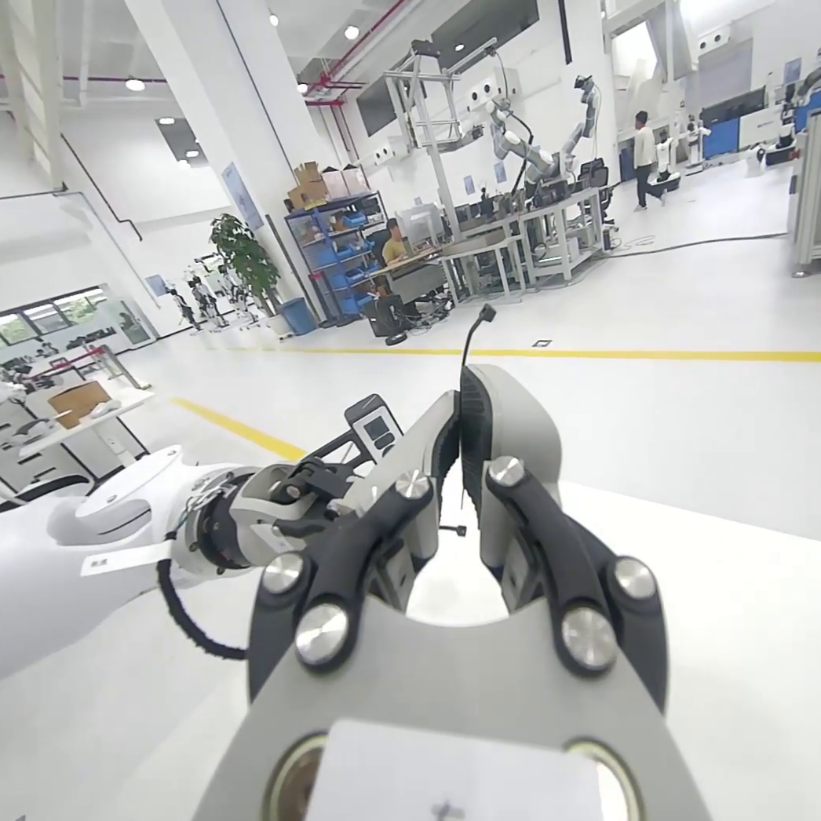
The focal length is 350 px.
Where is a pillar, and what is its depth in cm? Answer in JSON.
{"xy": [220, 56], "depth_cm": 400.1}
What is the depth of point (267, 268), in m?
5.050
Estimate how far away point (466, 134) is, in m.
4.009
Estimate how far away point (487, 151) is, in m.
4.356
